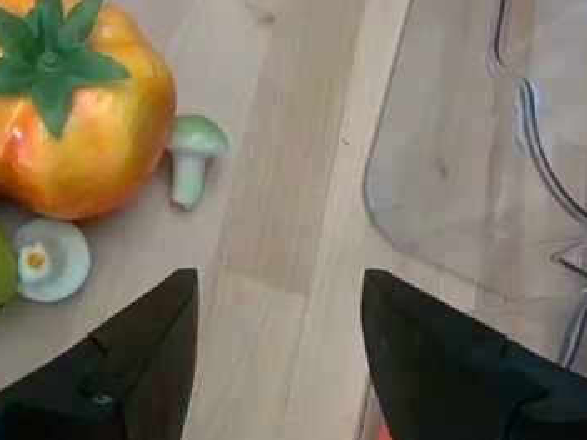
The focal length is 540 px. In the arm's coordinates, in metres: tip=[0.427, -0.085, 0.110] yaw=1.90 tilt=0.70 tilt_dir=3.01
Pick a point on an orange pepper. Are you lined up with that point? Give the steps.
Orange pepper: pixel (47, 102)
Spot straight below the gripper: (158, 319)
Error right in the image ≈ -0.049 m
Error up in the image ≈ 0.059 m
Image right, in the arm's axes = (cos(yaw), sin(yaw)) = (cos(1.90), sin(1.90)) = (-0.323, 0.946)
Image up, in the arm's axes = (-sin(yaw), cos(yaw)) = (-0.946, -0.323)
Move = error right · image right + error up · image up = -0.049 · (-0.323, 0.946) + 0.059 · (-0.946, -0.323) = (-0.040, -0.065) m
Goal = tip + move = (0.427, -0.085) + (-0.040, -0.065) = (0.387, -0.150) m
Length of the move = √((-0.040)² + (-0.065)²) = 0.076 m
Lined up (within 0.02 m)? 0.076 ≥ 0.02, so no
